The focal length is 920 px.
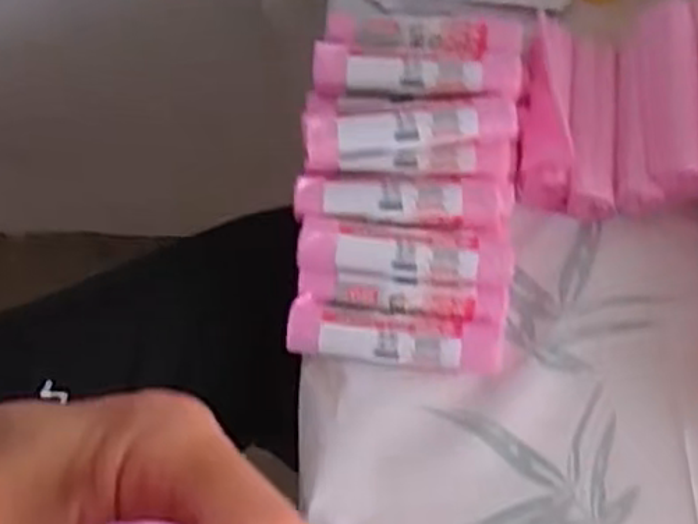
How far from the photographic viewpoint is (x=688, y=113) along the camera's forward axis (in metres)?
0.534

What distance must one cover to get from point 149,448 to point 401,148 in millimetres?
355

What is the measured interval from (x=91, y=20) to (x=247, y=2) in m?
0.151

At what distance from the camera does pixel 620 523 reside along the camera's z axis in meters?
0.479

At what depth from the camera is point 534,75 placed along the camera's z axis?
0.570 meters

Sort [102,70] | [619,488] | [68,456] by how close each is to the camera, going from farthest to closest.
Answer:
1. [102,70]
2. [619,488]
3. [68,456]

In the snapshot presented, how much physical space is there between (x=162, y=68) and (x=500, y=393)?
47.5 cm

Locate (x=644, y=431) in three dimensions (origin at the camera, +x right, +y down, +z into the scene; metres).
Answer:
(0.162, 0.093, 0.499)

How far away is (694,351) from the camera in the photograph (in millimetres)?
514

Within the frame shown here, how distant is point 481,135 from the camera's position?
521mm

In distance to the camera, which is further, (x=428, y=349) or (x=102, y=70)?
(x=102, y=70)

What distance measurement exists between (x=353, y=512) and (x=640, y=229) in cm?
24.3

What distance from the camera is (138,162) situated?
3.083 ft

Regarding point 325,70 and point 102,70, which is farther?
point 102,70

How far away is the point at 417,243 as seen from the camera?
50.7 cm

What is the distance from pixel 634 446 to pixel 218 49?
49.5 centimetres

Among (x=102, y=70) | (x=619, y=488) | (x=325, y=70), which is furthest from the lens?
(x=102, y=70)

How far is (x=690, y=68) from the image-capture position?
54.3 cm

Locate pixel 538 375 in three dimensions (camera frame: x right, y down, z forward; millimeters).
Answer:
(107, 64, 516)

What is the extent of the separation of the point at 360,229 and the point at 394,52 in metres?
0.106

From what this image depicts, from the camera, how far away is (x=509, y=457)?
499mm

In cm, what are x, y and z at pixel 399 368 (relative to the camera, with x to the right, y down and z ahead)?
(2.8, 6.0, 51.5)
